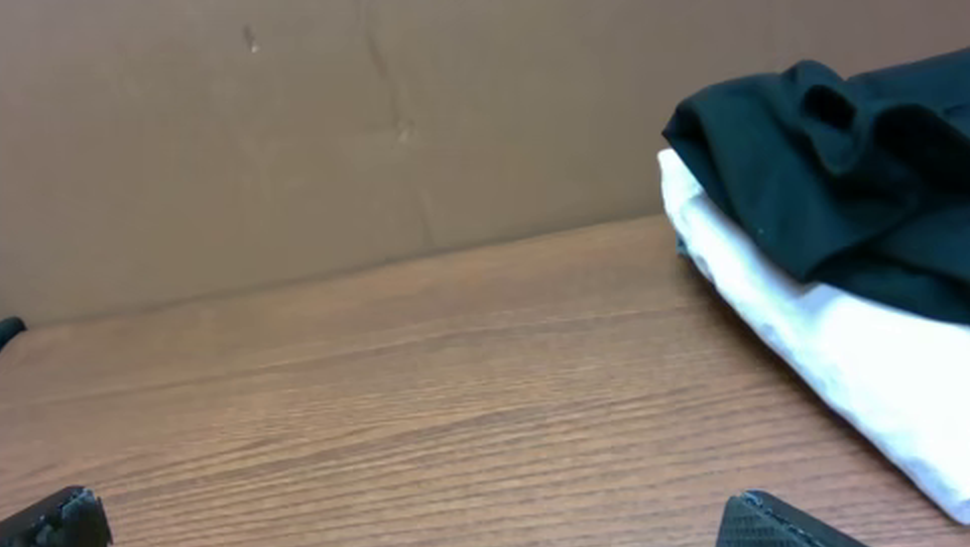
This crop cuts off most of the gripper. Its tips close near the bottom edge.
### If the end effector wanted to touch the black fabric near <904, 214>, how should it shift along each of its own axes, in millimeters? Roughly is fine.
228 to the right / 25 down / 218 forward

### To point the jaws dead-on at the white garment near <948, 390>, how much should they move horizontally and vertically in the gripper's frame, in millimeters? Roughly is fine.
223 to the right / 81 down

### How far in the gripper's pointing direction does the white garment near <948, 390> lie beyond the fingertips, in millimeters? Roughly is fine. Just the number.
157

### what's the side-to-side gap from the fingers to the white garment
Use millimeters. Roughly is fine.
223 to the right

